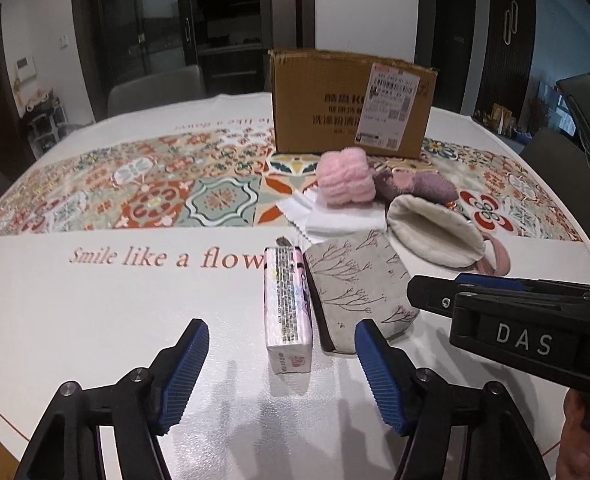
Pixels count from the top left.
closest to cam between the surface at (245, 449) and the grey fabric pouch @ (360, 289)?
surface at (245, 449)
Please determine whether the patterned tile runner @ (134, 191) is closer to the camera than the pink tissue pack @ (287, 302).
Nope
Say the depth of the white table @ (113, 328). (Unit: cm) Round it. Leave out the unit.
18
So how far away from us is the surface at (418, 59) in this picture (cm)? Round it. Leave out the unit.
273
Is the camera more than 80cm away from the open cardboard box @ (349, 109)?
Nope
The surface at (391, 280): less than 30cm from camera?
Yep
